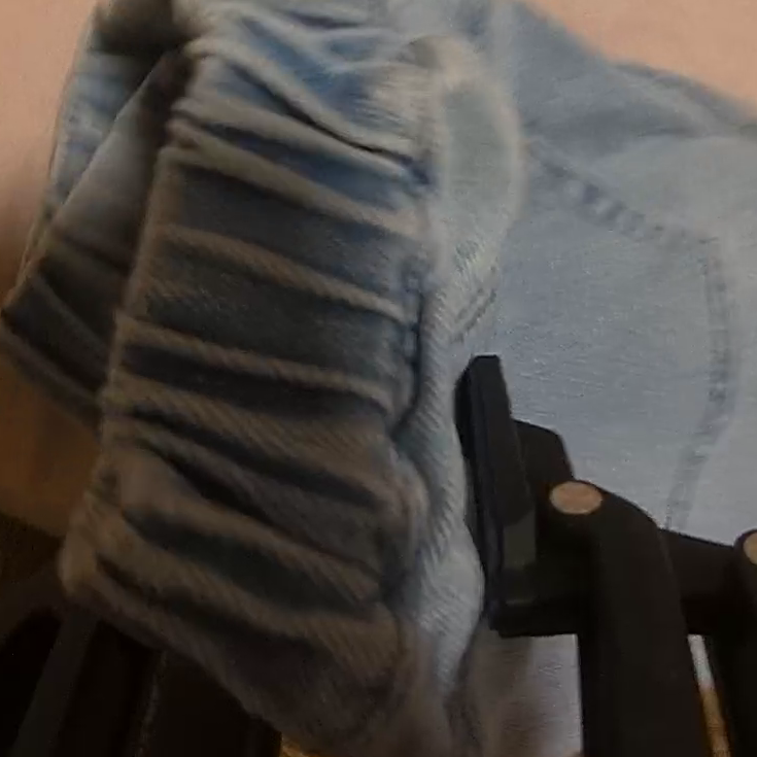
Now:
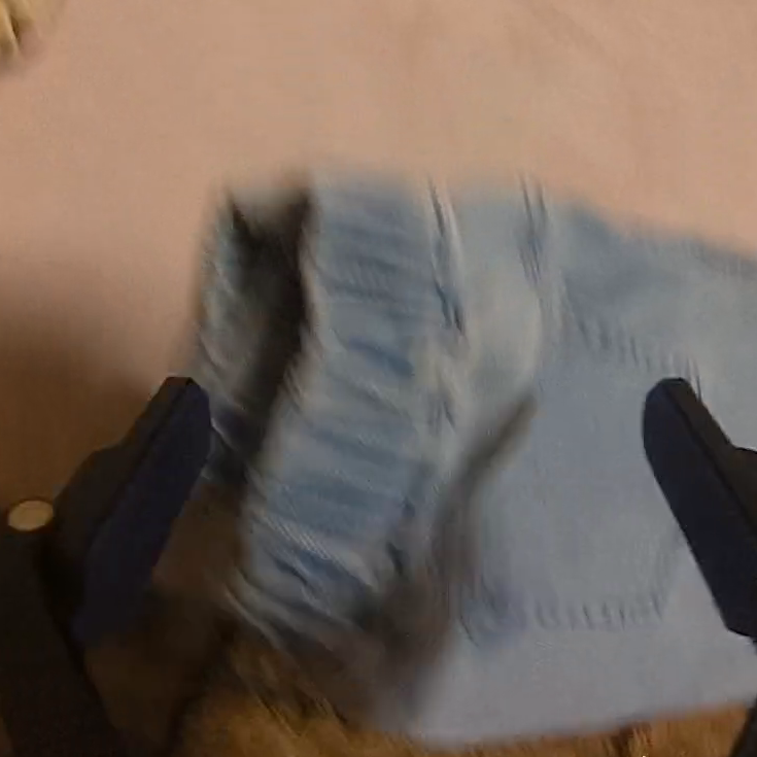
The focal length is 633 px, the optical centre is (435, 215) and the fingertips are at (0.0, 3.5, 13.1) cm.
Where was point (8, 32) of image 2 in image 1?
out of view
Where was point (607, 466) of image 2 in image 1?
[604, 353]
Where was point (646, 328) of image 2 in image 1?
[643, 184]
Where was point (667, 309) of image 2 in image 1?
[671, 164]
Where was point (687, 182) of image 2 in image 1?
[686, 34]
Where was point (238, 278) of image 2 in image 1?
[110, 98]
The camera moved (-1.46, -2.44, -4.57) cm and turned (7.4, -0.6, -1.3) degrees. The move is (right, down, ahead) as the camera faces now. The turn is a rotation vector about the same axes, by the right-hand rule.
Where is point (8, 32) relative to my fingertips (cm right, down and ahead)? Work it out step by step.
In image 1: out of view, so can't triangulate
Depth by eye: about 14.9 cm
Right of the camera: about -12.5 cm
Down from the camera: about -5.4 cm
From the fingertips = (right, down, depth) - fingertips = (-12.5, -5.4, 14.9) - (0.0, 3.5, 13.1) = (-12.5, -8.9, 1.8) cm
Is that point where the fingertips would close? no
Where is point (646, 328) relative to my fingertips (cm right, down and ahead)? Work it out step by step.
In image 1: (643, 184)
Lens distortion: too large to triangulate
Depth by eye: about 22.7 cm
Right of the camera: about 8.0 cm
Down from the camera: about 4.2 cm
From the fingertips = (right, down, depth) - fingertips = (8.0, 4.2, 22.7) - (0.0, 3.5, 13.1) = (8.0, 0.7, 9.6) cm
Is that point where the fingertips would close? no
